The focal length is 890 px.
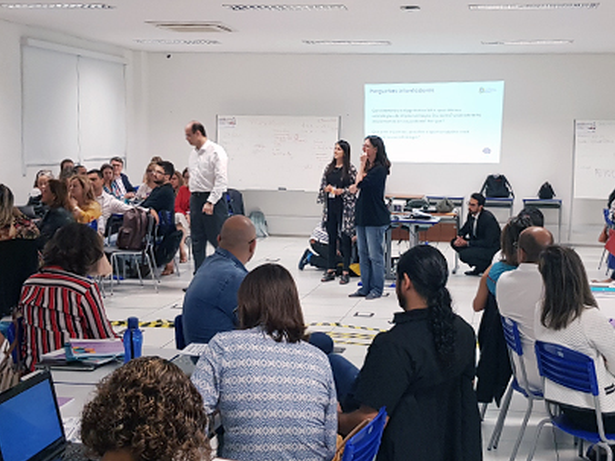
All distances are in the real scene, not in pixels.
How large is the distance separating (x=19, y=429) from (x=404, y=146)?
1201 cm

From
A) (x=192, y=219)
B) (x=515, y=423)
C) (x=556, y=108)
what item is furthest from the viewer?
(x=556, y=108)

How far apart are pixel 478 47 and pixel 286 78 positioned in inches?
126

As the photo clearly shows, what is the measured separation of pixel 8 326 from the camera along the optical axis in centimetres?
428

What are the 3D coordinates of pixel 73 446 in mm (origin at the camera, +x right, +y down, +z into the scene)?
(-677, 628, 2618)

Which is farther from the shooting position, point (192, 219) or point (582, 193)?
point (582, 193)

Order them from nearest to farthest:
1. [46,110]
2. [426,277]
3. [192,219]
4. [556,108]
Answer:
[426,277], [192,219], [46,110], [556,108]

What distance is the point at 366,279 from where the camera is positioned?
8.74 m

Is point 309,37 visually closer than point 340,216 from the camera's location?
No

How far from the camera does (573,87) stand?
13.4 m

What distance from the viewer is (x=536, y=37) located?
11259mm

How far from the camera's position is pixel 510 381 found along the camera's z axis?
434 cm

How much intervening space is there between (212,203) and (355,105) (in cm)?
600

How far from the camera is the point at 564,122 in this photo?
1352cm

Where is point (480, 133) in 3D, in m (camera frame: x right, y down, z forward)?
(2.70, -1.52, 13.75)

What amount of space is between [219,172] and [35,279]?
4.59 metres

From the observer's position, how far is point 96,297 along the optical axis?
13.6 feet

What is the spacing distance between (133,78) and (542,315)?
11.5m

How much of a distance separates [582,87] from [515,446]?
10.3 metres

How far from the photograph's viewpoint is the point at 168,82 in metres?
14.6

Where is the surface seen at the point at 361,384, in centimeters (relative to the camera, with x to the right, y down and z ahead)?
(17, 50, 286)

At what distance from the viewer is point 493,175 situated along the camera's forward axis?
13570 millimetres

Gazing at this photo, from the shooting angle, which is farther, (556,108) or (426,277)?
(556,108)
